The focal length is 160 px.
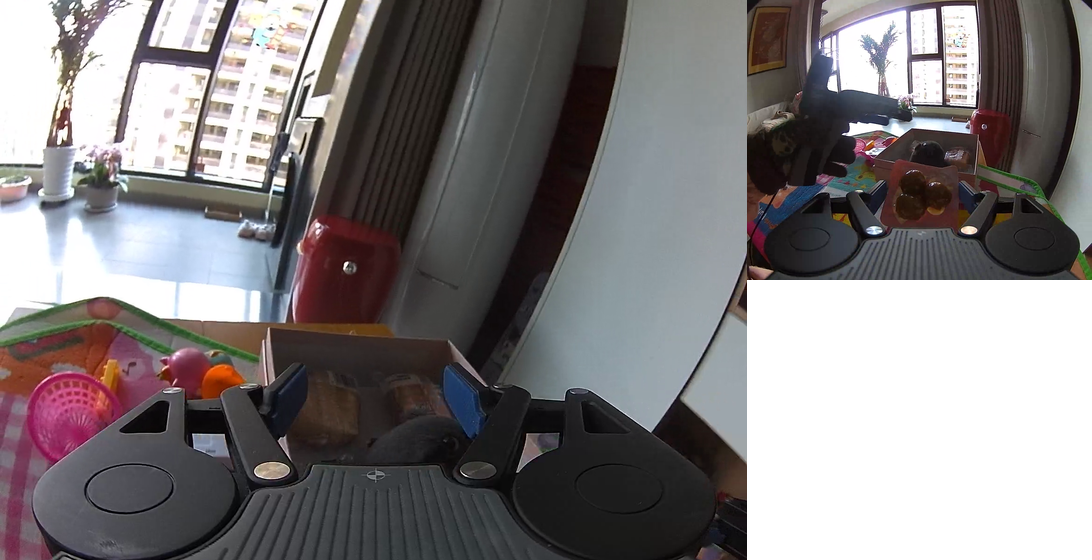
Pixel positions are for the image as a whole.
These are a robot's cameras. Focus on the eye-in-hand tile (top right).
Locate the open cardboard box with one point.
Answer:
[884, 159]

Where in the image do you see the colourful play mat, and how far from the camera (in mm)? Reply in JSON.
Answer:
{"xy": [859, 178], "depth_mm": 361}

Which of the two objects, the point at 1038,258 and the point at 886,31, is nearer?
the point at 1038,258

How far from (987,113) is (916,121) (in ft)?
6.531

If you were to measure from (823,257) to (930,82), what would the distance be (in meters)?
3.219

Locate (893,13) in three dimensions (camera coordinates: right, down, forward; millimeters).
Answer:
(-595, -2777, 2480)

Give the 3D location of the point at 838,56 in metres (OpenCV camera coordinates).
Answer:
(-2.097, -2.244, 3.169)

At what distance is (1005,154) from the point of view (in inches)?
43.46

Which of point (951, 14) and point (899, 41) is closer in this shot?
point (951, 14)

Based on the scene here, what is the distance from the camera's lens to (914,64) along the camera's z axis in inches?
113.86

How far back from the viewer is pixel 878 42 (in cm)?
269.6

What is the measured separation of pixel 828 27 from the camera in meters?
2.840

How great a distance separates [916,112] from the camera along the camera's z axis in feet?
10.122

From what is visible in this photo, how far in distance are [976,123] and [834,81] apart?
3985 millimetres

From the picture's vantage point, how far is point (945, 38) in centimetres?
251.5

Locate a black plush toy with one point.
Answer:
(929, 151)

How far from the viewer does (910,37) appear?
2646mm

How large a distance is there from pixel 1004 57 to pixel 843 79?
369.1cm

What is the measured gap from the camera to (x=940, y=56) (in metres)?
2.679

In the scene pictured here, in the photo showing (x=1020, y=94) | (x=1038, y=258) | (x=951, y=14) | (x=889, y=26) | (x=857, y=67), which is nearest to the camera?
(x=1038, y=258)
